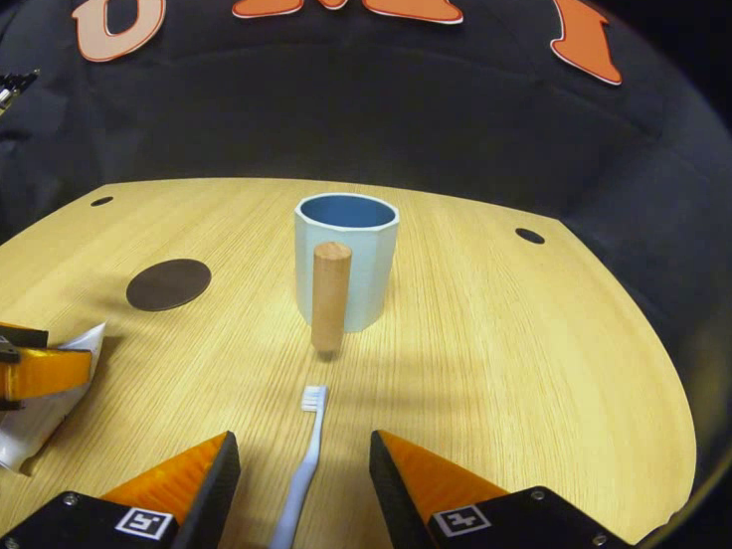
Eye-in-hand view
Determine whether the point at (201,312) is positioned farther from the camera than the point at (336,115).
no
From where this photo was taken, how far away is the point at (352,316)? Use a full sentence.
The point at (352,316) appears at a camera distance of 0.265 m.
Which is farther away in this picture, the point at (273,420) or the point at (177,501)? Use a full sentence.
Seen from the camera, of the point at (273,420) and the point at (177,501) the further one is the point at (273,420).
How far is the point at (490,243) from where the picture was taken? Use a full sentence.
The camera depth at the point at (490,243) is 0.481 m.
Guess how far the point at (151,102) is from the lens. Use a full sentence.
The camera is separated from the point at (151,102) by 0.432 m.
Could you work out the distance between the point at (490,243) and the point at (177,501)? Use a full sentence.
In the real scene, the point at (490,243) and the point at (177,501) are separated by 0.510 m, point to point.
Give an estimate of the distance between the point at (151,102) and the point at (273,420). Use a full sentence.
Measured in 3D, the distance from the point at (151,102) to the point at (273,420) is 0.655 m.
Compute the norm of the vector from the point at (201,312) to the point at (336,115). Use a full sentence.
A string stretched from the point at (201,312) to the point at (336,115) would measure 0.495 m.
